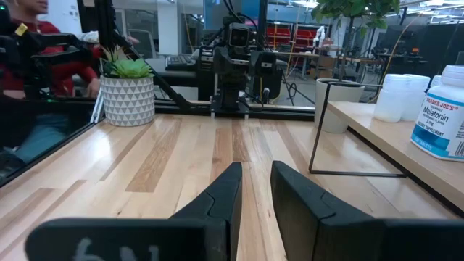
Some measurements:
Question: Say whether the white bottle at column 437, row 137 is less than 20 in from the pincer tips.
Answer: Yep.

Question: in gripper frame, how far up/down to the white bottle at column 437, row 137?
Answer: Down by 1.2 in.

